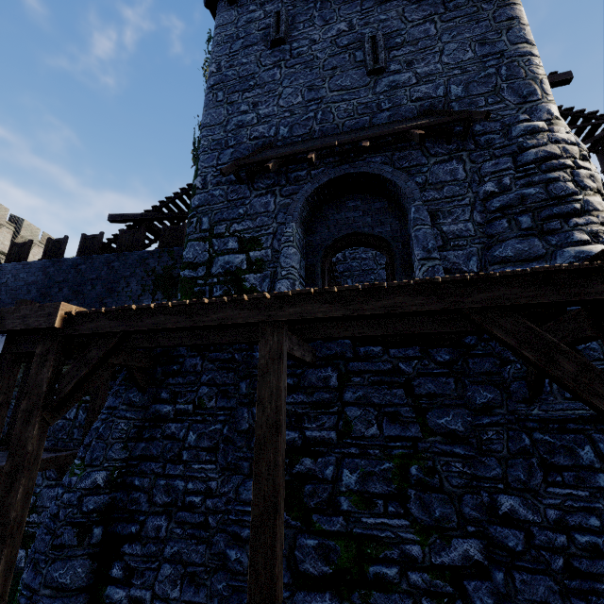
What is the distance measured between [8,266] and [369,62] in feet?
51.9

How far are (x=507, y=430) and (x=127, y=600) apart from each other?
7053mm

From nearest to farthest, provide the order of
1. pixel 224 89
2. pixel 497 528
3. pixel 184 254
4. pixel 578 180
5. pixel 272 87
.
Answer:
1. pixel 497 528
2. pixel 578 180
3. pixel 184 254
4. pixel 272 87
5. pixel 224 89

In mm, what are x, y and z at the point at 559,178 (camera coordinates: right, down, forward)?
(5276, -2527, 6195)

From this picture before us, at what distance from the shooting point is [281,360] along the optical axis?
156 inches

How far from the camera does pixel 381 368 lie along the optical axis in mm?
5887

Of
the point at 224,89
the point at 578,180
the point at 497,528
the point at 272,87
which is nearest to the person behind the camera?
the point at 497,528

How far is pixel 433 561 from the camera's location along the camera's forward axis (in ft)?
14.8

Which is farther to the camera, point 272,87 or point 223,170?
point 272,87

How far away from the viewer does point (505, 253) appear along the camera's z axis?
6.09 metres

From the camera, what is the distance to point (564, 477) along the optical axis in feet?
14.7

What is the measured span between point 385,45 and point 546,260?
25.5ft

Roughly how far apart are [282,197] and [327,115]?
9.40 feet

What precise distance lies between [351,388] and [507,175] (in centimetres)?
573

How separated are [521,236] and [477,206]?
1.15m

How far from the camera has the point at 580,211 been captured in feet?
19.6

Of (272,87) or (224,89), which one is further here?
(224,89)

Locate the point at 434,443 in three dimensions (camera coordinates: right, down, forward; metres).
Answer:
(2.28, 2.43, 5.20)

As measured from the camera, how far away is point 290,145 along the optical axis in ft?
27.9

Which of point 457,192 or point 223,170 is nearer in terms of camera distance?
point 457,192

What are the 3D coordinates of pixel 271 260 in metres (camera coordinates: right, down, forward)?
(-0.79, -1.08, 7.79)

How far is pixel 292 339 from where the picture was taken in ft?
15.8

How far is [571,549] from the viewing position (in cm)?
412
